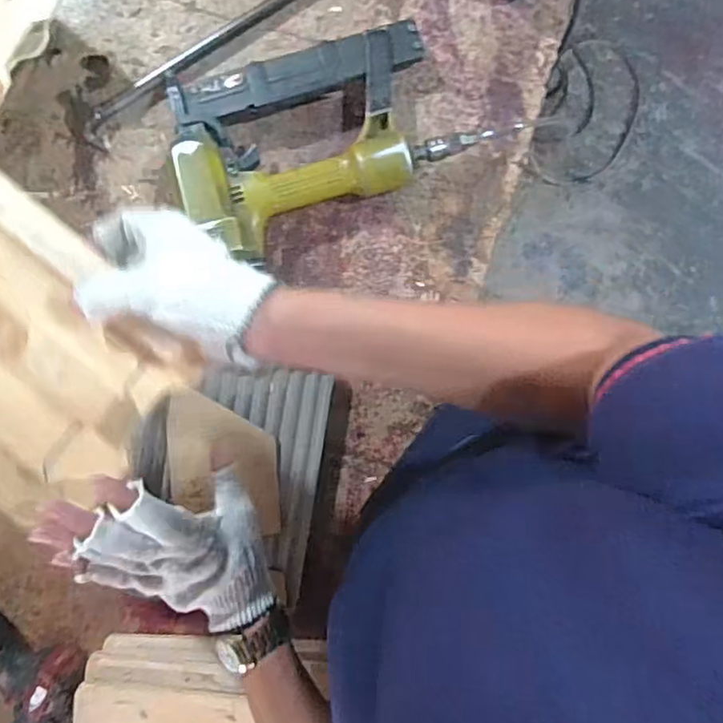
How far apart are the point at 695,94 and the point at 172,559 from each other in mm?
1442

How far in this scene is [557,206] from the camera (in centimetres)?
137.0

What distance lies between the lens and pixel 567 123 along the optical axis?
1351 millimetres

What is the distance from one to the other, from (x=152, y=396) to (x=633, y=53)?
1376mm

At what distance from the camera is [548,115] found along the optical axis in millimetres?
1347

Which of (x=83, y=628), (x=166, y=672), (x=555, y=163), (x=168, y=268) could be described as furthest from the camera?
(x=555, y=163)

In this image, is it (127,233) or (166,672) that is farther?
(166,672)

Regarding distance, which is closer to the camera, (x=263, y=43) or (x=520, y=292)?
(x=263, y=43)

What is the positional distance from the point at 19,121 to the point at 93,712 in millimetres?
637

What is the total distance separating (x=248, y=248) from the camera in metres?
0.631

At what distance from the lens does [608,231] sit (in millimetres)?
1368

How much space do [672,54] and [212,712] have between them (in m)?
1.510

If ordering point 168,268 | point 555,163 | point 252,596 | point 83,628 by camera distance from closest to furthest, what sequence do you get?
point 168,268
point 252,596
point 83,628
point 555,163

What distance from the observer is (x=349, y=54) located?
24.77 inches

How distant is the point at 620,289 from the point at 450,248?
0.874 m

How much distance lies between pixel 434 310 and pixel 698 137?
1277mm

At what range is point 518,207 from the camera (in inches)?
53.85

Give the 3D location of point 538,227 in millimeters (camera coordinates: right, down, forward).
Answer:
(394, -301, 1378)

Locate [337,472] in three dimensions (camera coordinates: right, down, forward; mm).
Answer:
(-28, 126, 688)

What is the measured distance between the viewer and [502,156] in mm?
671

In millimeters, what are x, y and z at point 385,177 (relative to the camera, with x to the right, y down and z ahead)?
(23, -187, 621)

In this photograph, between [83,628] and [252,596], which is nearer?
[252,596]

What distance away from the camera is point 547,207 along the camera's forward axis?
137.0 cm
